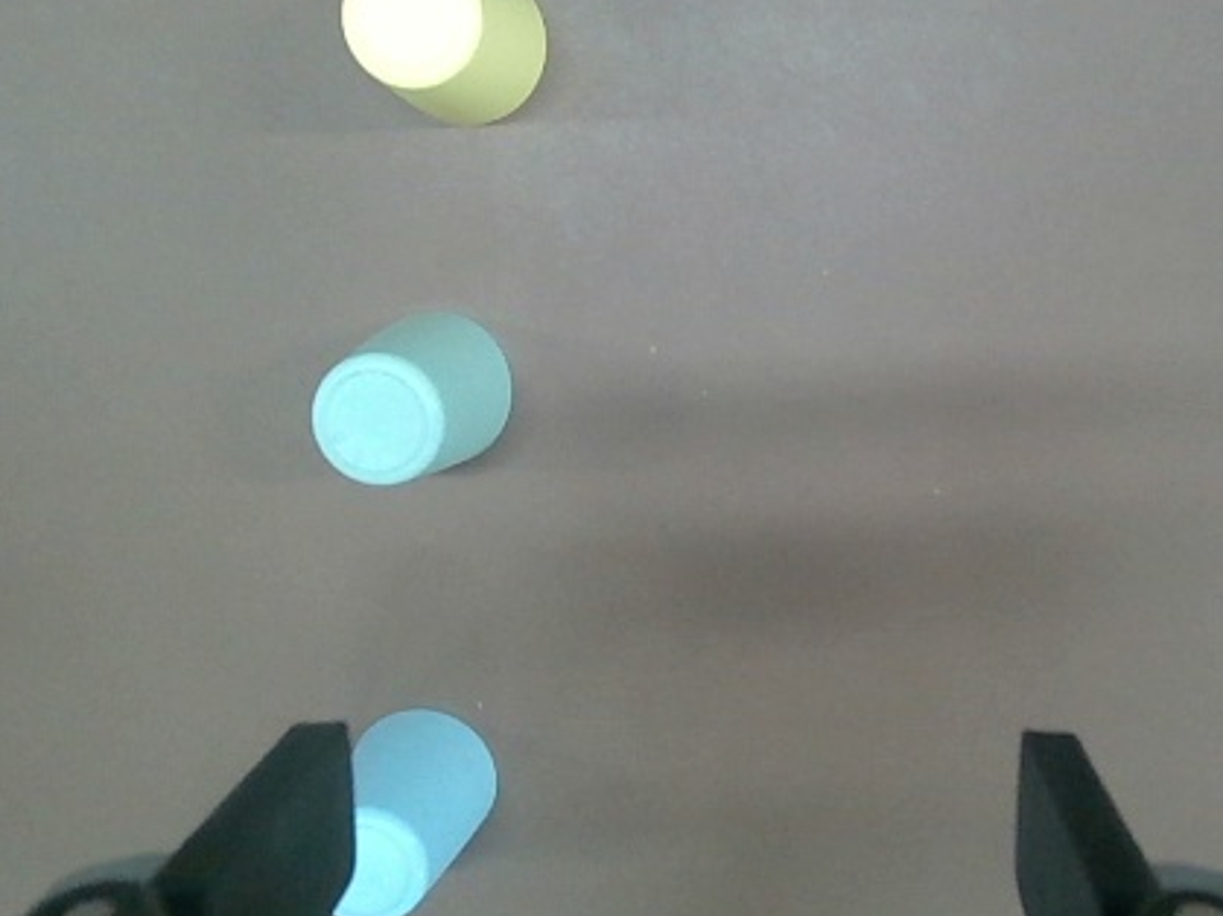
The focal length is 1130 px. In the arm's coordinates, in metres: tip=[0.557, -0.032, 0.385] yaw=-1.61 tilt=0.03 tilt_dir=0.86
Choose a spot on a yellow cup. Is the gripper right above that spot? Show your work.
Yellow cup: pixel (445, 27)
Where the gripper would land: (758, 388)
Error right in the picture ~ -0.121 m
Error up in the picture ~ 0.158 m
Picture right, in the arm's axes = (cos(yaw), sin(yaw)) = (cos(-1.61), sin(-1.61)) = (-0.039, -0.999)
Picture up, in the arm's axes = (-sin(yaw), cos(yaw)) = (0.999, -0.039)
Move = error right * picture right + error up * picture up = -0.121 * (-0.039, -0.999) + 0.158 * (0.999, -0.039) = (0.163, 0.115) m
Goal = tip + move = (0.557, -0.032) + (0.163, 0.115) = (0.720, 0.083) m
Distance to move = sqrt(0.163**2 + 0.115**2) = 0.199 m
Lined up (within 0.02 m)? 0.199 >= 0.02, so no
